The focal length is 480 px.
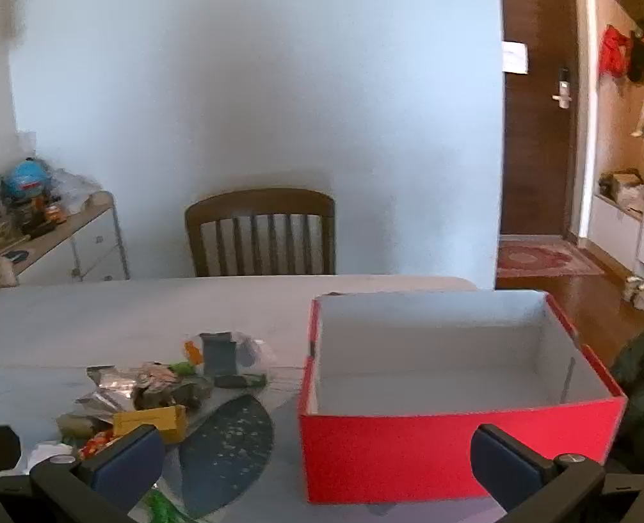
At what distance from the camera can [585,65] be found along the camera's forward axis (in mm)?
2524

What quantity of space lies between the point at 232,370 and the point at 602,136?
290.4cm

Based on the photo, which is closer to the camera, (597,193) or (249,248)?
(249,248)

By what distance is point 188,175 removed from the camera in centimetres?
146.6

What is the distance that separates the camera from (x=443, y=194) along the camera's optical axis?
56.57 inches

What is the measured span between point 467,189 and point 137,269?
112.0 cm

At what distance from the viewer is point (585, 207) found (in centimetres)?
281.2

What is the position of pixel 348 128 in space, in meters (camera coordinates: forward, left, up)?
(1.387, -0.079, 0.399)

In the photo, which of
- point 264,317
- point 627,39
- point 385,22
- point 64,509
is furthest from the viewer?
point 627,39

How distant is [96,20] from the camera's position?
50.94 inches

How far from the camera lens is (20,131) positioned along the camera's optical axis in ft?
4.332

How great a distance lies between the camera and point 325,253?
141.7 cm

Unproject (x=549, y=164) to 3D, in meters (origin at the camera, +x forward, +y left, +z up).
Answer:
(2.853, -1.490, 0.667)

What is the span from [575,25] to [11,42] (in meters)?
3.071

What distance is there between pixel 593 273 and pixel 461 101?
1.902 m

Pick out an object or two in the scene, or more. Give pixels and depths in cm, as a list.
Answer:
- red box (451, 450): 34.4 cm

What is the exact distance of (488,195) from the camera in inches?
56.25

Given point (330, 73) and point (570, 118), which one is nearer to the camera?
point (330, 73)
